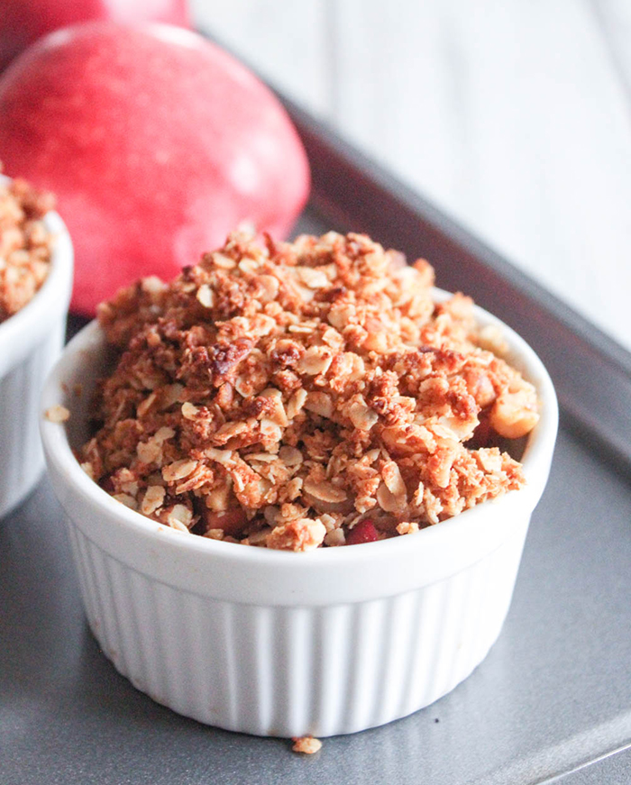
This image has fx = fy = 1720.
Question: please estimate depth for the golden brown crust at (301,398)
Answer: About 306 millimetres.

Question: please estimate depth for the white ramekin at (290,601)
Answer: About 296 millimetres.

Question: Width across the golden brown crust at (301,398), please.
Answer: About 79 millimetres.

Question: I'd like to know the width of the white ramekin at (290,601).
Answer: About 85 millimetres.

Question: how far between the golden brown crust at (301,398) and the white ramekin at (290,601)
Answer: About 36 millimetres.

